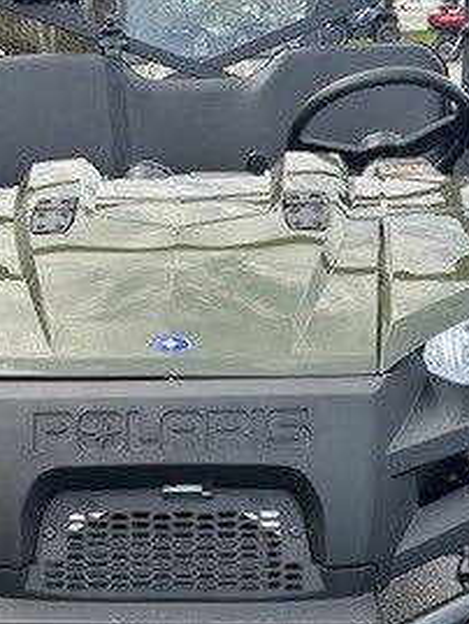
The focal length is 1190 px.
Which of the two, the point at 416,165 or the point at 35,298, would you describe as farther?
the point at 416,165

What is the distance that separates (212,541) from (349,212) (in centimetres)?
61

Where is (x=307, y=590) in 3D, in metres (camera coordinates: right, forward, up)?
(0.09, 1.47, -0.35)

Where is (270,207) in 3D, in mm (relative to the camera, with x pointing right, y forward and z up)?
(55, 1887, 161)

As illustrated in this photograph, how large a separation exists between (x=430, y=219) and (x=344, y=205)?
0.45 feet

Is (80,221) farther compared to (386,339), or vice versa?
(80,221)

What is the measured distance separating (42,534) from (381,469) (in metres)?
0.43

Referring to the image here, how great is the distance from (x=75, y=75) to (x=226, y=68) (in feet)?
1.32

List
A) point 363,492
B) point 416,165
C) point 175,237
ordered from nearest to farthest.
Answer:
point 363,492
point 175,237
point 416,165

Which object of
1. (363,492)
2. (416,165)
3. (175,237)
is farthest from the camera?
(416,165)

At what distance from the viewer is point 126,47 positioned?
2.83 metres

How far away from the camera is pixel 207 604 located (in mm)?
1469

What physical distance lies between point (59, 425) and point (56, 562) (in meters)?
0.18

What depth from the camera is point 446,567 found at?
276 centimetres

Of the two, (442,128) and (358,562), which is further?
(442,128)

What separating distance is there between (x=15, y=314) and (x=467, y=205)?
0.75 metres

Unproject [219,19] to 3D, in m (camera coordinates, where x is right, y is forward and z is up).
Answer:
(-0.08, 5.94, 1.41)

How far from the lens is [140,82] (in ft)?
8.90

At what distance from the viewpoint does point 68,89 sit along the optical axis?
263 centimetres

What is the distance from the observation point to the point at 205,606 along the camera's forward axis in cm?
146

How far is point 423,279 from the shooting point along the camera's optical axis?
5.35ft

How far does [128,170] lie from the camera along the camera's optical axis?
258 cm

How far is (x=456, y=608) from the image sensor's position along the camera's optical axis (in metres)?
1.49
